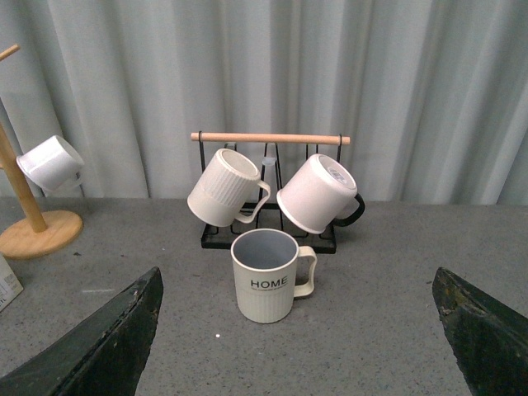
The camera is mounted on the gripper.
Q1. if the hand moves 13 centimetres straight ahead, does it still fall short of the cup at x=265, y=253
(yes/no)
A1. Yes

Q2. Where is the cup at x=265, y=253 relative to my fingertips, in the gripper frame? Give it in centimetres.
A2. 0.8 centimetres left, 22.3 centimetres down and 28.6 centimetres forward

